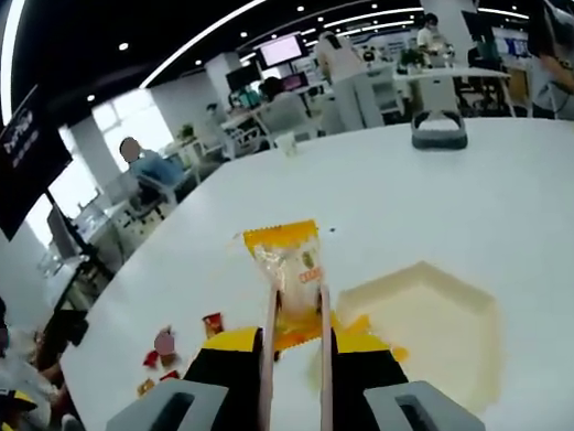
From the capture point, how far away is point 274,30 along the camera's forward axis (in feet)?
14.449

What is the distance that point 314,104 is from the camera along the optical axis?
2352mm

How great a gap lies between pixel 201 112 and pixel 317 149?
18.650 ft

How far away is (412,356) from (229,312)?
0.279 meters

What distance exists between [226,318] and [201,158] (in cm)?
355.0

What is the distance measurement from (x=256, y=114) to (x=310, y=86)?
37.80 inches

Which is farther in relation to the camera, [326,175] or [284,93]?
[284,93]

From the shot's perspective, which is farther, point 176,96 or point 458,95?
point 176,96

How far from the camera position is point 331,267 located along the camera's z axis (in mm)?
353

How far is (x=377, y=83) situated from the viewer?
196.7 cm

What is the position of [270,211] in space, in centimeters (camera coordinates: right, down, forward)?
(-4.0, -1.1, 57.1)

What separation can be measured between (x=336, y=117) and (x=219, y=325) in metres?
2.454

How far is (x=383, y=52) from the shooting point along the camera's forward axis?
4.317 metres

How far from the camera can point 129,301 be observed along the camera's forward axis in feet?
1.580

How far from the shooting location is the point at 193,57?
14.731 feet

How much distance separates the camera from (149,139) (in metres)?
4.380

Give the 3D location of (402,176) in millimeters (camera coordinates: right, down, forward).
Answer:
(262, -89, 480)

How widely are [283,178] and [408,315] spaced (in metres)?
0.559

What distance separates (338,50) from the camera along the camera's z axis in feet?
5.640

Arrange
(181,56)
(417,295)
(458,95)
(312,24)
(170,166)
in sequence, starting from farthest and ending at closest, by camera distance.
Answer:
(312,24) > (181,56) > (458,95) > (170,166) > (417,295)

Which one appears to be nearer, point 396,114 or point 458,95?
point 396,114

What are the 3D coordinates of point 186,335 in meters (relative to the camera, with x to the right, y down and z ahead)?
(-0.174, 0.204, 0.335)

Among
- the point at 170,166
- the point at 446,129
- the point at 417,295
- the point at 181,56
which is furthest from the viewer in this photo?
the point at 181,56
